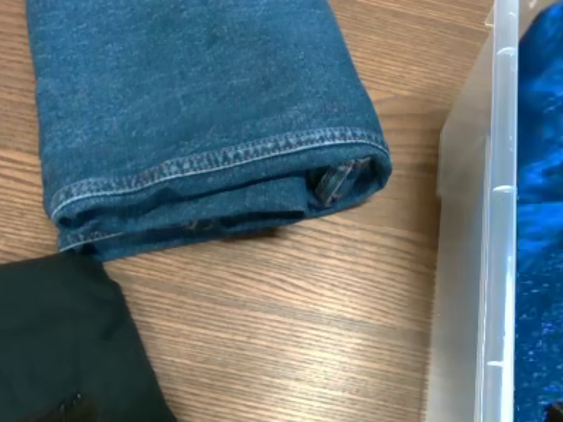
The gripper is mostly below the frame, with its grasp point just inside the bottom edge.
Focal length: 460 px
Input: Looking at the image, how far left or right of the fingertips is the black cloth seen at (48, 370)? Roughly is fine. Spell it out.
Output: Left fifteen centimetres
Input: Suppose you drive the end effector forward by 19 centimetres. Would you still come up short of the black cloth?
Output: No
